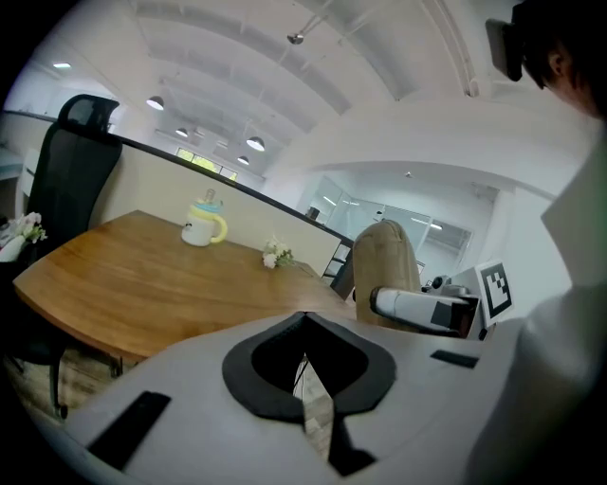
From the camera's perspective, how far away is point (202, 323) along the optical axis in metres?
0.222

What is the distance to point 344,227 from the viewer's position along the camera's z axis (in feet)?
13.879

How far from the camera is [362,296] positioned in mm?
146

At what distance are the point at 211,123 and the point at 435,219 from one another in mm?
7293

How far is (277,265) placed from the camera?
68.2 cm

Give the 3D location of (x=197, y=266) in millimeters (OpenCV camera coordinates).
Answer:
(-321, 75, 371)

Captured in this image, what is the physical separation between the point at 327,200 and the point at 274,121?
2.922 meters

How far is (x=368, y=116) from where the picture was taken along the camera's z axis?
1.975m

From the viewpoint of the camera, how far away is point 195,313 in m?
0.234

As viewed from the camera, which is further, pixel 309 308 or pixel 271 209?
pixel 271 209

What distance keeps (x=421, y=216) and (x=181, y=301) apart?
3.908 metres

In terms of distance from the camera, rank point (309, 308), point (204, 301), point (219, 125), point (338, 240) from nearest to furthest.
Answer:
point (204, 301) → point (309, 308) → point (338, 240) → point (219, 125)

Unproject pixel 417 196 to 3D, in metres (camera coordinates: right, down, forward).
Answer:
(2.663, -1.071, 2.763)

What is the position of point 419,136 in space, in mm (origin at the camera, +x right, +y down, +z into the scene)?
(1444, -1321, 1253)

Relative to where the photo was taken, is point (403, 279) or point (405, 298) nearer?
point (405, 298)

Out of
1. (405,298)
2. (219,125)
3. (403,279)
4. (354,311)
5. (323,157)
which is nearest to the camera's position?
(405,298)

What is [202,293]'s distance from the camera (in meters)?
0.293

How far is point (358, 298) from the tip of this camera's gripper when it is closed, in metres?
0.067

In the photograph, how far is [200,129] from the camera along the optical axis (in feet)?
12.318

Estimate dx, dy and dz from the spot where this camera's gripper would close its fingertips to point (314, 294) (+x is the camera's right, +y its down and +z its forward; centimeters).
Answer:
(3.4, 16.6, 46.9)

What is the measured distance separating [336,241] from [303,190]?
2.701 meters

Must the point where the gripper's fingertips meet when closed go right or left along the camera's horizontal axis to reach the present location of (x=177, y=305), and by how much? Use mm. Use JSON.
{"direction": "left", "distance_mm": 266}

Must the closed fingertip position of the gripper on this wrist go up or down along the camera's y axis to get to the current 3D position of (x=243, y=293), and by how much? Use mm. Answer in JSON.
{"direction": "down", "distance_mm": 93}

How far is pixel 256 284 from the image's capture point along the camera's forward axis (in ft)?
1.483

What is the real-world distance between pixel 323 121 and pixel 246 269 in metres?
4.174

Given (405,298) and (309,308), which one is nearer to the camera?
(405,298)

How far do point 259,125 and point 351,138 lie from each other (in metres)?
3.333
